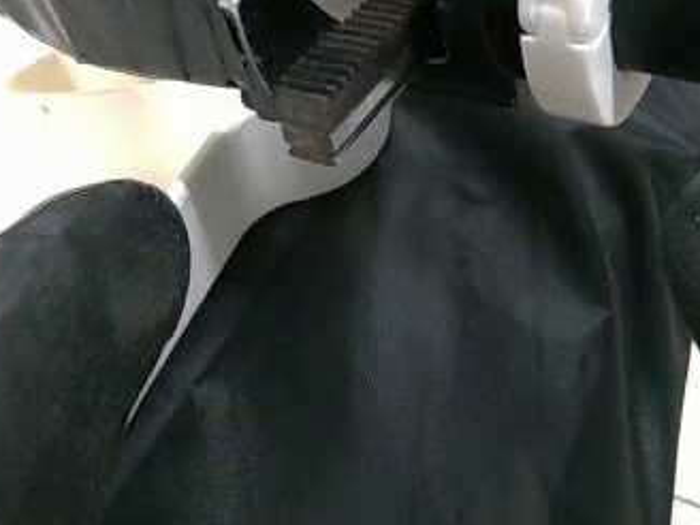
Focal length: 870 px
1. how far is pixel (216, 355) from pixel (218, 500) in real life
approximately 2.4 centimeters
2. how far is it pixel (327, 323) to pixel (432, 252)
approximately 2.7 centimeters
3. In terms of depth, which comes first from the camera: pixel (432, 252) or pixel (269, 404)?
pixel (269, 404)
4. What's the length of the vector from pixel (284, 199) to pixel (558, 82)?
approximately 7.1 centimeters
5. How far away from the viewer does pixel (284, 199) sit?
approximately 16.7 centimeters
